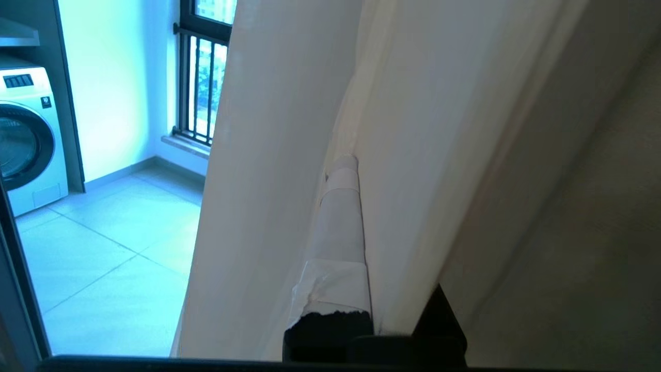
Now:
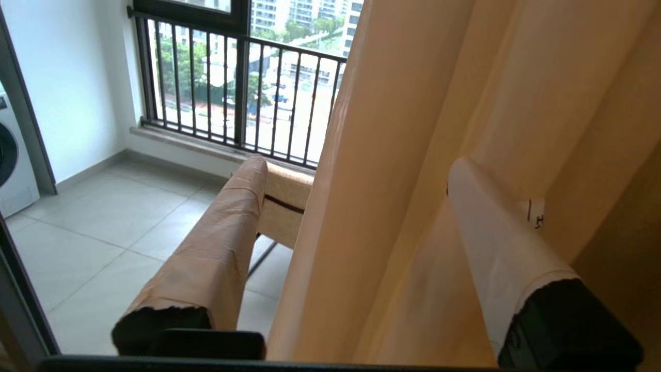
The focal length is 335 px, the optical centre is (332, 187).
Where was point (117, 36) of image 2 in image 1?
[161, 51]
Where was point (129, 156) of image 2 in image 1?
[157, 163]
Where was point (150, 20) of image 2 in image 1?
[192, 37]
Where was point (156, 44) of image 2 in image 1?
[195, 60]
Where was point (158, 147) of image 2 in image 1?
[185, 157]
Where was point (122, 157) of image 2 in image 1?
[150, 163]
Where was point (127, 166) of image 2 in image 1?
[154, 172]
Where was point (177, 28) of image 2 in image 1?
[216, 45]
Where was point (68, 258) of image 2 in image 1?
[82, 256]
